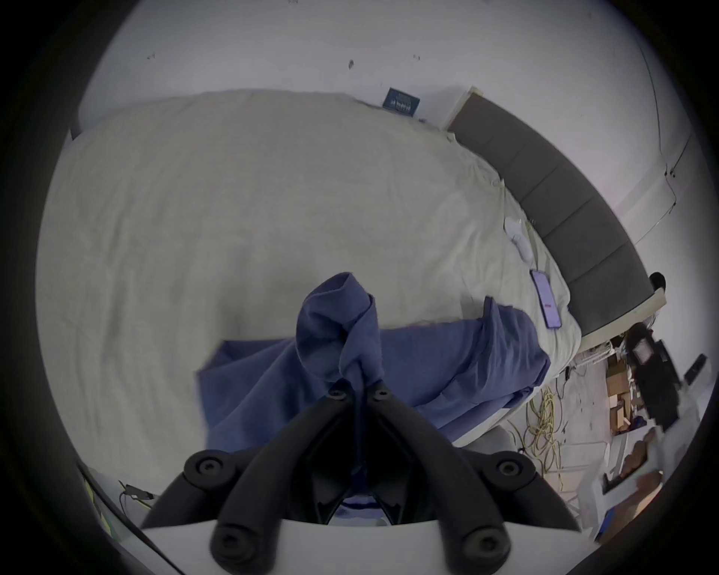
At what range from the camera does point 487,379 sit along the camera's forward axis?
0.685 feet

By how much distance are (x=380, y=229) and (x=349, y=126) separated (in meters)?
0.40

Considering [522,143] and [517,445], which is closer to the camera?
[522,143]

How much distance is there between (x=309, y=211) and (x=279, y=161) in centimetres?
13.4

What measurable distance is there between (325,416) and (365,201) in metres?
0.32

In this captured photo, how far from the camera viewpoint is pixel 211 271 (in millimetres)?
193

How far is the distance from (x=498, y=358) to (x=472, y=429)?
0.10m

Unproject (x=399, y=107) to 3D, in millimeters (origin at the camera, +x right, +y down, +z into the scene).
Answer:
(197, -918, 814)

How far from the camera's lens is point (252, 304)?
0.644ft

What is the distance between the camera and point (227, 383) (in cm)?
14.2

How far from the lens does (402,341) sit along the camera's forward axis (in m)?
0.21

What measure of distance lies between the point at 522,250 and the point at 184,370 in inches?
27.05

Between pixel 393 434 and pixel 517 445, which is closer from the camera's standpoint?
pixel 393 434

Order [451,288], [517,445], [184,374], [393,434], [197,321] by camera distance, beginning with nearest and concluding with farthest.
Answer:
[393,434]
[184,374]
[197,321]
[451,288]
[517,445]

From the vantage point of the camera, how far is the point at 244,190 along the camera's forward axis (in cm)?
25.5

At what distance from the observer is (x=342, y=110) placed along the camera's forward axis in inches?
21.36

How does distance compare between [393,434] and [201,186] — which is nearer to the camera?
[393,434]

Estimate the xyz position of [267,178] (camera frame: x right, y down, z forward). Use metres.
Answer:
(-0.143, -0.171, 0.280)

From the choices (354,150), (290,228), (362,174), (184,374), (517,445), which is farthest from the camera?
(517,445)

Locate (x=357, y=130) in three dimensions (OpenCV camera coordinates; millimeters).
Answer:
(-8, -418, 463)

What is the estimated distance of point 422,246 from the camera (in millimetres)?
322

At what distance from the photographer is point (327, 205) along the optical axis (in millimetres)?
292

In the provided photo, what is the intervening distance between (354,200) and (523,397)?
412mm
